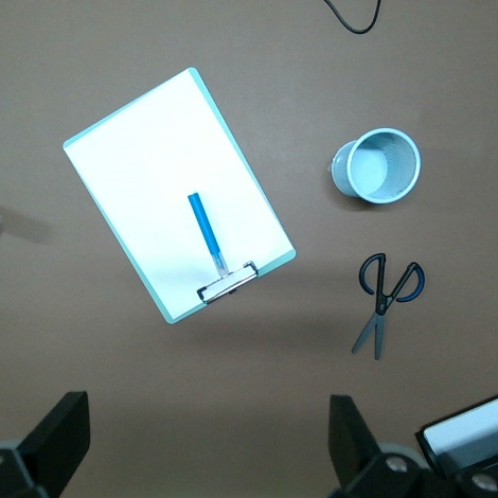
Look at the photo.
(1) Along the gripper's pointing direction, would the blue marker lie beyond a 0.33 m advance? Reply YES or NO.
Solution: YES.
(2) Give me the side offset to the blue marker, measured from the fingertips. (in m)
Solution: 0.052 m left.
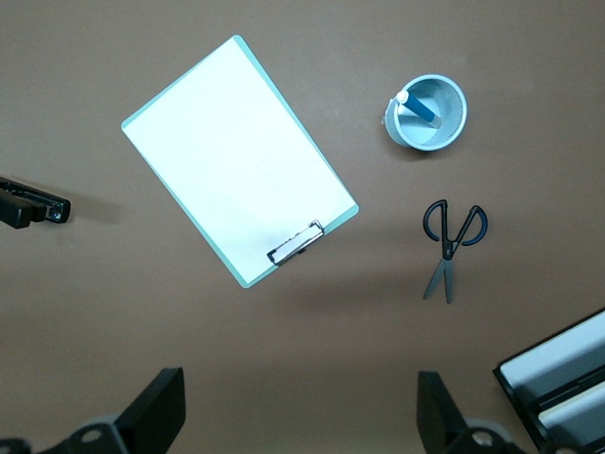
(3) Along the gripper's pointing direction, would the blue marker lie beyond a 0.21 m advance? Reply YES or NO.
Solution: YES.
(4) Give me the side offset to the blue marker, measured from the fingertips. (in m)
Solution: 0.101 m right.
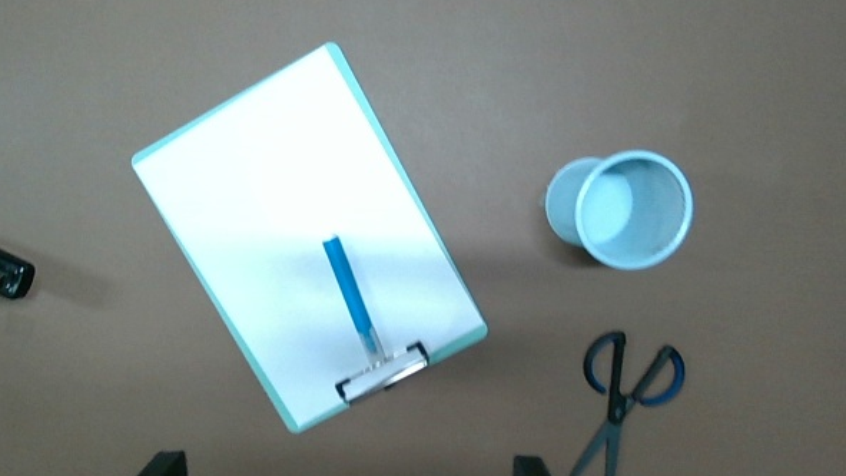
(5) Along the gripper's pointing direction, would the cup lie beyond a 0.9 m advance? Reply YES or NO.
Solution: NO.
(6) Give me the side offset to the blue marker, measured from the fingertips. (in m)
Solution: 0.032 m left.
